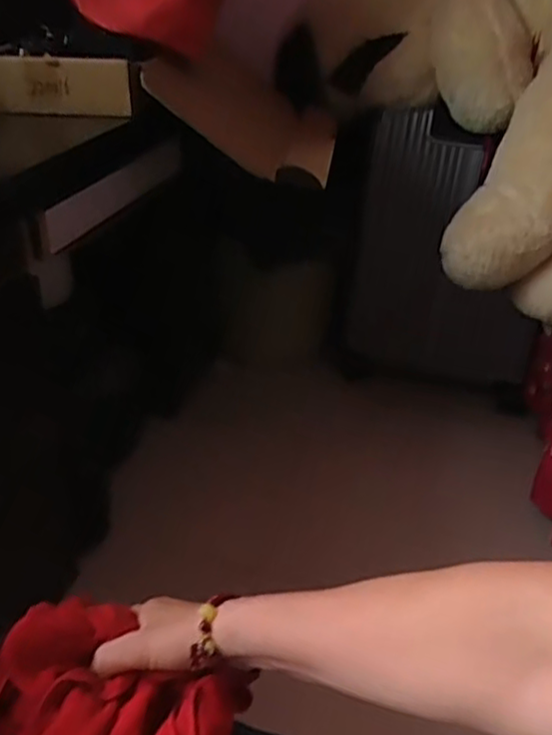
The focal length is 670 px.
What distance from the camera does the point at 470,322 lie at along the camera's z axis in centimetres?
161.2

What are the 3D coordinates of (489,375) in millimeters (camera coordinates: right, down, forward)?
(510, 20, 1662)

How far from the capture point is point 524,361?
1.635 metres

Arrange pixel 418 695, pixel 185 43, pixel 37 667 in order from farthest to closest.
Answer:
pixel 185 43 → pixel 37 667 → pixel 418 695

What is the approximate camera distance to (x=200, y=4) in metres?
1.094

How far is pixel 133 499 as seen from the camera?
1.465m

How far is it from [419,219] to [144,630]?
1199 mm

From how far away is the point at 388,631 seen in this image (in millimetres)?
369

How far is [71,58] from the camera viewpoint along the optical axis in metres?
0.971

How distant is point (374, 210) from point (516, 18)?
424 millimetres

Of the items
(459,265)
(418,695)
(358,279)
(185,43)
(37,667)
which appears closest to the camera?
(418,695)

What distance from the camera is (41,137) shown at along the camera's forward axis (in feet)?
3.465

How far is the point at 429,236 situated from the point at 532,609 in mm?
1260

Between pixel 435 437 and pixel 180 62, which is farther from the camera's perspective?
pixel 435 437

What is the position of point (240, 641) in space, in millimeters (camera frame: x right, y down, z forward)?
(-25, 184, 443)

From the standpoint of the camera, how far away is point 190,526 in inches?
60.78

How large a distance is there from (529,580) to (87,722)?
0.303m

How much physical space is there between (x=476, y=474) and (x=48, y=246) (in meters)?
1.198

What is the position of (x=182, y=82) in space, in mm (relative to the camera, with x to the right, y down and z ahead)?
(-170, -511, 1184)

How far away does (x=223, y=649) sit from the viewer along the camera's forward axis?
45.1 centimetres

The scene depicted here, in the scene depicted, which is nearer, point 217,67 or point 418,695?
point 418,695

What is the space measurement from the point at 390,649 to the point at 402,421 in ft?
4.447

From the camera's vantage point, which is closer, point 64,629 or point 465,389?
point 64,629
